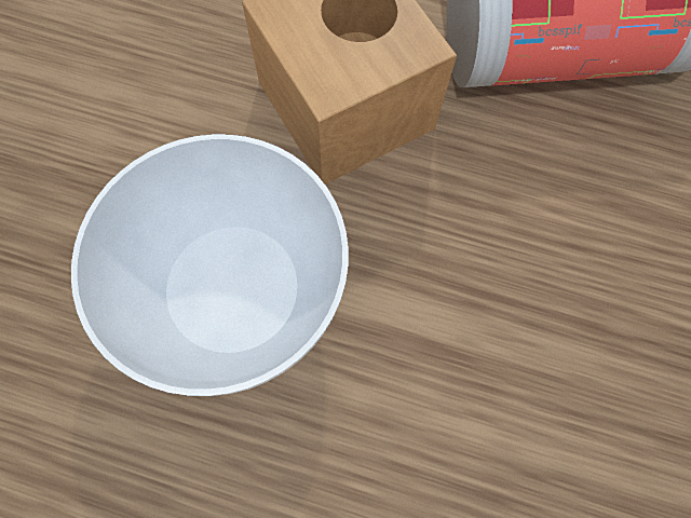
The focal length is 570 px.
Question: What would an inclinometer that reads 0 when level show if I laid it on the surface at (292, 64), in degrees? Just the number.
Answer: 1

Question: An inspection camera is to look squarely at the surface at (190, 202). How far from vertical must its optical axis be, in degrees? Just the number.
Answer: 59

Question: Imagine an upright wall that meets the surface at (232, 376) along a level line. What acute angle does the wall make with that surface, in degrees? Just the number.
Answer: 27

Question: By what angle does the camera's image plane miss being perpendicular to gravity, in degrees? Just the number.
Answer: 19

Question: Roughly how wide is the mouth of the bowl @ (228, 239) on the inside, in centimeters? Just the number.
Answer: 10.5

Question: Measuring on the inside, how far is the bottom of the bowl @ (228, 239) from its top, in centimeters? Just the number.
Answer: 4.8

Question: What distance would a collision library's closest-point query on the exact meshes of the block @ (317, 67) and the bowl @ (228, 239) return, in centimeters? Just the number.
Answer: 1.6

